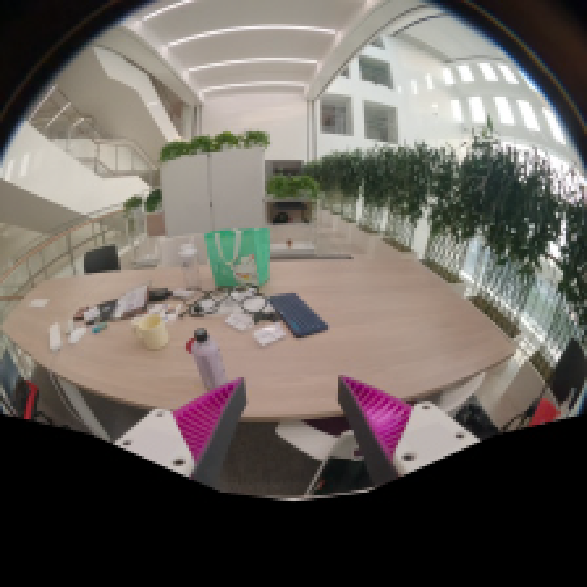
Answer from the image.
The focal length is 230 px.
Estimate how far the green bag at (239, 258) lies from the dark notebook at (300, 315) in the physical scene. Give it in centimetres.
About 38.0 cm.
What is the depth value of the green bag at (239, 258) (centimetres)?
About 97.5 cm.
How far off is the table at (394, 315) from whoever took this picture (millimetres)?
About 849 mm.
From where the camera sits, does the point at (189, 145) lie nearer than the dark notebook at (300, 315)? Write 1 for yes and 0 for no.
0
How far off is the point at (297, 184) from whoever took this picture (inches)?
About 123.7 in.
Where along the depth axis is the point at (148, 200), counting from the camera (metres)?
About 2.958 m.
